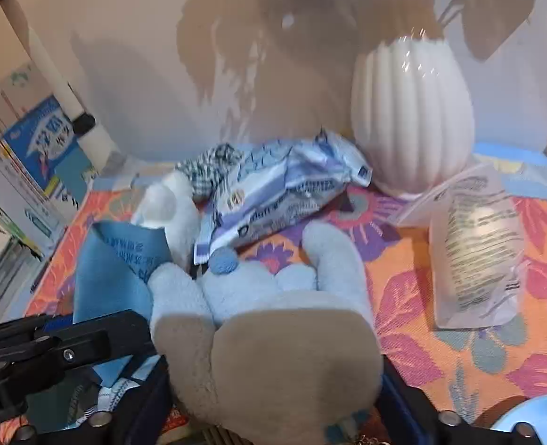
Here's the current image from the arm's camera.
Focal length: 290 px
**Which object lies further away from the lens, the surface at [99, 258] or the surface at [322, 118]?
A: the surface at [322, 118] B: the surface at [99, 258]**
A

**Who's closer to the camera, the surface at [166, 294] or the surface at [29, 367]?
A: the surface at [166, 294] B: the surface at [29, 367]**
B

**From the camera, how far is the surface at [33, 198]?
A: 35 cm B: 64 cm**
A

**Is the gap between the camera and the surface at [229, 226] smaller than 10 cm?
A: Yes B: No**
B

**Work out how far the surface at [467, 175] is from the camera's viewpoint.
A: 14 cm B: 2 cm C: 4 cm D: 8 cm**
A

